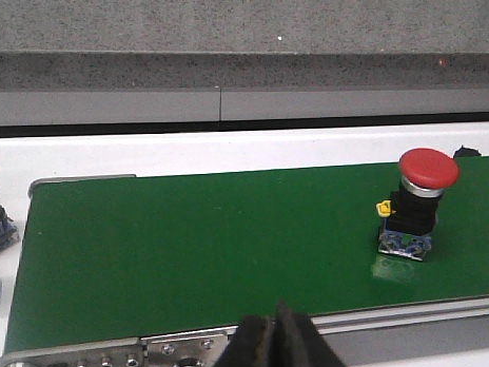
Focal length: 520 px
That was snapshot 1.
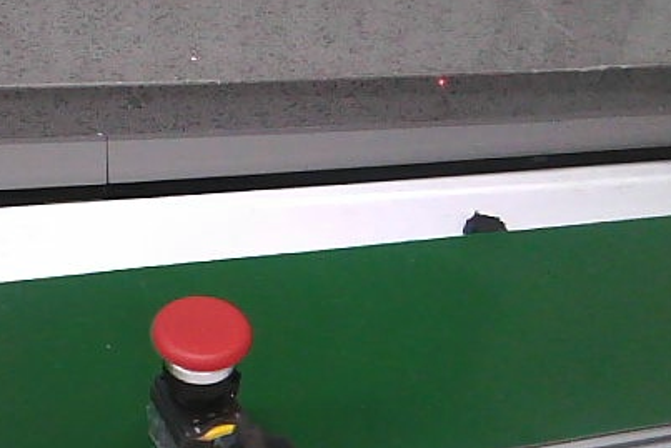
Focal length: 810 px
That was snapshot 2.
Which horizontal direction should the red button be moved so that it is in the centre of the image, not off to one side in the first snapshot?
Left

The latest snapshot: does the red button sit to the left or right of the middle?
Left

